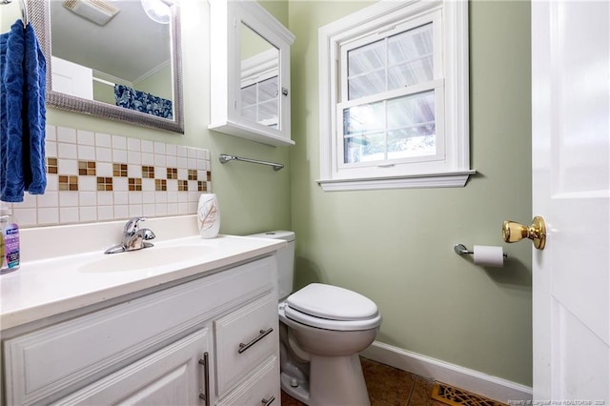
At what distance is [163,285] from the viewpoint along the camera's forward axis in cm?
58

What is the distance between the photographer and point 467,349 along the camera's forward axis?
1.25 meters

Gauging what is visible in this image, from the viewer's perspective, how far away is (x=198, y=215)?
1.10 metres

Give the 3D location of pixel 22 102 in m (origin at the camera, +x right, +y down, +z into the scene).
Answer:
(-0.70, -0.25, 0.62)

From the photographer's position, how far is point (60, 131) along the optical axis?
781 mm

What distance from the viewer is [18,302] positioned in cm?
42

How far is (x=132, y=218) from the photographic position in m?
0.92

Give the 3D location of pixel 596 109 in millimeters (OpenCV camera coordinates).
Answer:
(378, -122, 324)

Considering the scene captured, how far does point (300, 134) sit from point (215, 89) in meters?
0.67

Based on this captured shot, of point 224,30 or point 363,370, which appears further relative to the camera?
point 363,370

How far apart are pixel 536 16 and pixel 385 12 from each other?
1114 mm

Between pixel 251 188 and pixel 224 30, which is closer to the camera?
pixel 224 30

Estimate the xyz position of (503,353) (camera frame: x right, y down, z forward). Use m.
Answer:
(0.94, 0.71, 1.17)

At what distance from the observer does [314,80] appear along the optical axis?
1.68m

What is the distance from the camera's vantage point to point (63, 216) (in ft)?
2.56

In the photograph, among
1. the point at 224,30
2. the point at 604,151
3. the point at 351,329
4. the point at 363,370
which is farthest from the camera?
the point at 363,370

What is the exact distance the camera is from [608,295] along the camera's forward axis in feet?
0.95

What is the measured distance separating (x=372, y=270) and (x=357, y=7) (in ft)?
5.19

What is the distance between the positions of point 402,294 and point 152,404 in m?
1.23

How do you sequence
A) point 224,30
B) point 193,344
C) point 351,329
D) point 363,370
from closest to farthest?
point 193,344, point 351,329, point 224,30, point 363,370

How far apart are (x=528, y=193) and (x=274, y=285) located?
118cm

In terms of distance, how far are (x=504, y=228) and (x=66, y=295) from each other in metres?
0.85

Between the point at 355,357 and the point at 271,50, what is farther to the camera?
the point at 271,50
